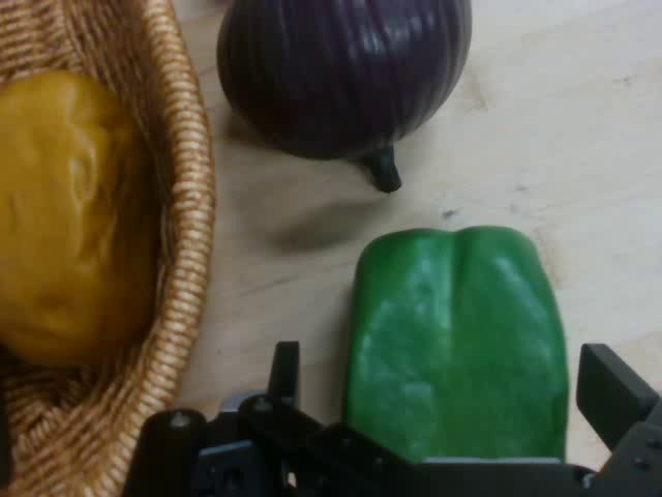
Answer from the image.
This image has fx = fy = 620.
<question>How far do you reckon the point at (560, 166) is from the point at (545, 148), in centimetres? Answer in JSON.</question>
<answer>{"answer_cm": 0.9}</answer>
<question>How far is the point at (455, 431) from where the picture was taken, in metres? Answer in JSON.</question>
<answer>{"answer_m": 0.171}</answer>
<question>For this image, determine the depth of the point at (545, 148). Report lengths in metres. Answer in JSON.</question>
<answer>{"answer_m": 0.239}</answer>
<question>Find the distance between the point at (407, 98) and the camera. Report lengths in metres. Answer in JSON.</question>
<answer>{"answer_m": 0.186}</answer>
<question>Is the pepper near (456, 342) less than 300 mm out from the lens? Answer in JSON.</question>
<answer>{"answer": true}</answer>
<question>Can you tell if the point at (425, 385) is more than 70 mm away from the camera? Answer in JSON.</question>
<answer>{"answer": true}</answer>
